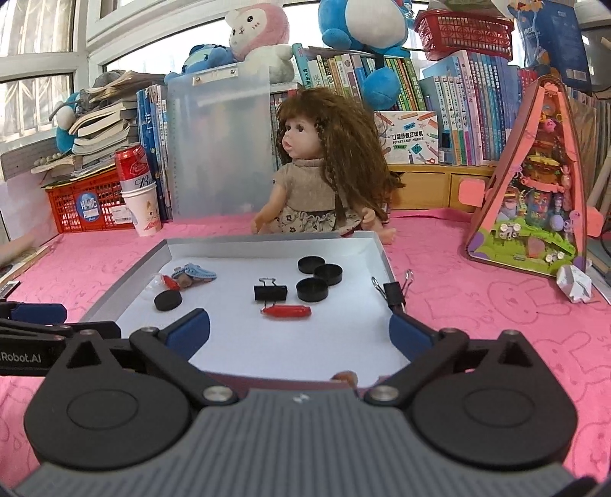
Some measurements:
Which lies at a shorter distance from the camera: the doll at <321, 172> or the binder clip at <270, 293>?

Going with the binder clip.

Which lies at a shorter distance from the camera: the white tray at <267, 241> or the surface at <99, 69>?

Going with the white tray at <267, 241>.

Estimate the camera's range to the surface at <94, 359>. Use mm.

Looks like 69mm.

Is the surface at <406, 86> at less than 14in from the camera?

no

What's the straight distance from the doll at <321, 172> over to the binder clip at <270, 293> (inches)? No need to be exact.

roughly 8in

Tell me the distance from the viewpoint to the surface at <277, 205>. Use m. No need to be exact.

0.43m, roughly.

